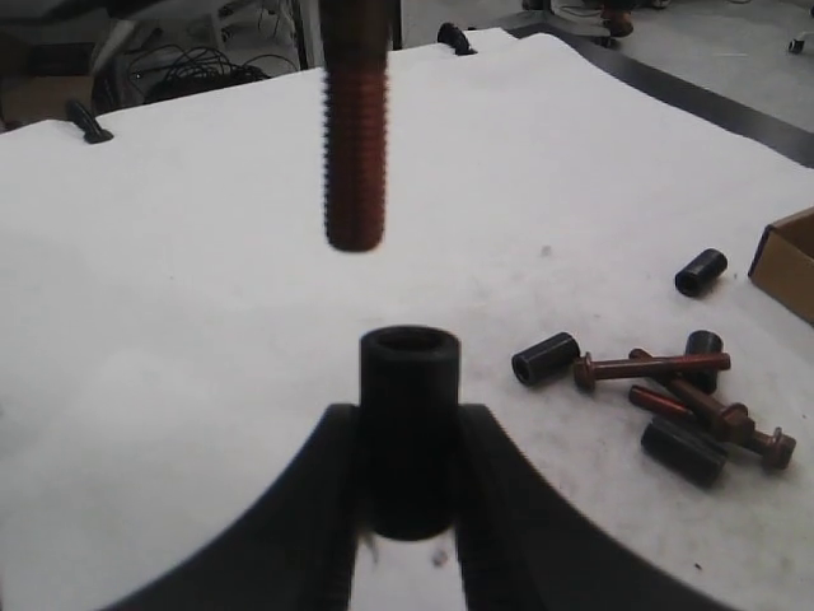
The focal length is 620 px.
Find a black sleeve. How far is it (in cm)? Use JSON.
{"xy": [407, 421], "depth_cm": 10.4}
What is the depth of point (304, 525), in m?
0.076
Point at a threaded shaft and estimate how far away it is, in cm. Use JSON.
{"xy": [354, 141], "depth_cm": 9.0}
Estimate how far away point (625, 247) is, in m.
0.426
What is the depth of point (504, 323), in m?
0.369
